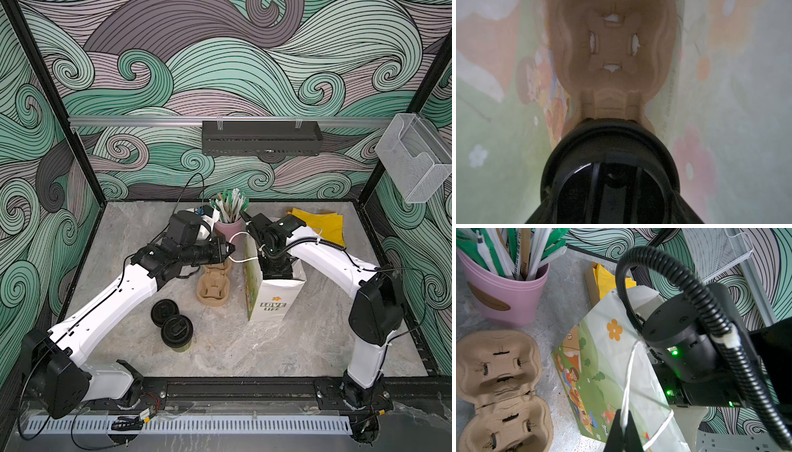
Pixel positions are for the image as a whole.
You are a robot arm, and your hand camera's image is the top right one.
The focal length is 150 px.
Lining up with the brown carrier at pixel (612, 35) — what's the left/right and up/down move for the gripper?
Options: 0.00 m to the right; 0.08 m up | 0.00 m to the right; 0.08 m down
0.00 m to the right; 0.08 m up

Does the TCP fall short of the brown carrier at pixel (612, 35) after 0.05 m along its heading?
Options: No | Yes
Yes

